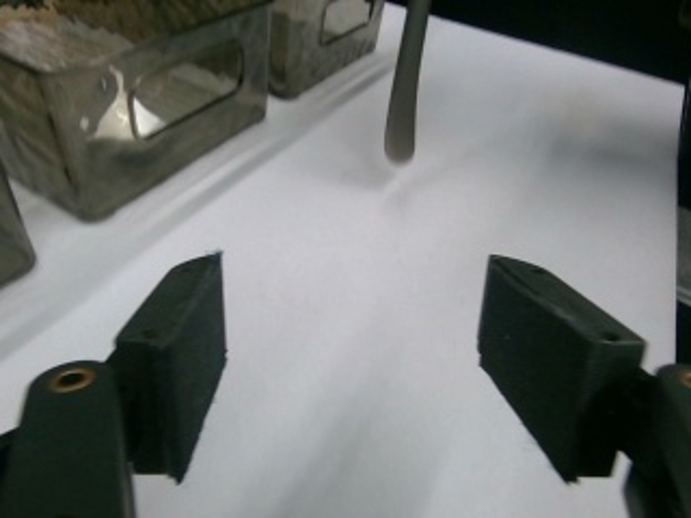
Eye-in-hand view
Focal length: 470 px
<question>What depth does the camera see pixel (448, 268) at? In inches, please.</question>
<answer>9.5in.</answer>
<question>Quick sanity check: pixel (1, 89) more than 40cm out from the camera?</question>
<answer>No.</answer>
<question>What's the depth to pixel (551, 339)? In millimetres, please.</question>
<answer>79mm.</answer>
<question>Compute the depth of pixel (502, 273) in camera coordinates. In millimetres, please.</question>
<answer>94mm.</answer>
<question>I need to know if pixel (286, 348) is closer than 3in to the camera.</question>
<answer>No.</answer>
